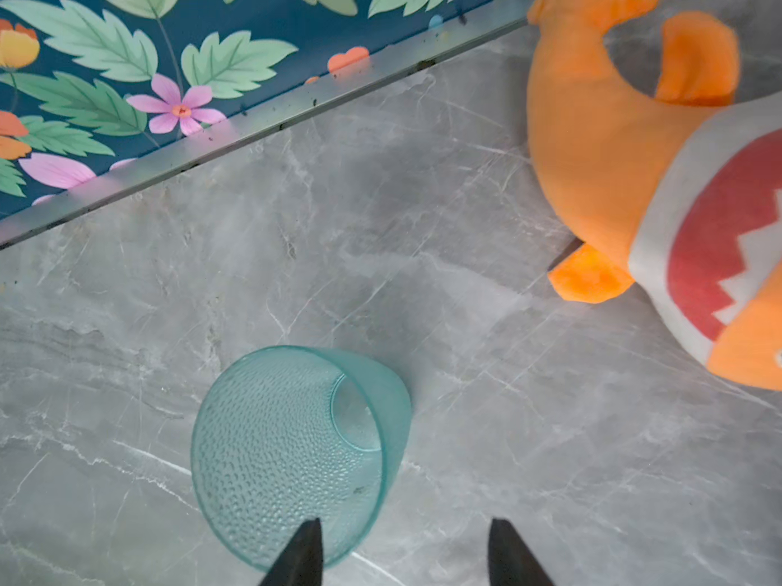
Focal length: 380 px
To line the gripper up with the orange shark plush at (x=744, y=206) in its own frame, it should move 13.2 centimeters right and 6.2 centimeters up.
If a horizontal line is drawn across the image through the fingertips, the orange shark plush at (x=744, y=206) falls above it.
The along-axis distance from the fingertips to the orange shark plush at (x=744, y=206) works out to 8.6 centimeters.
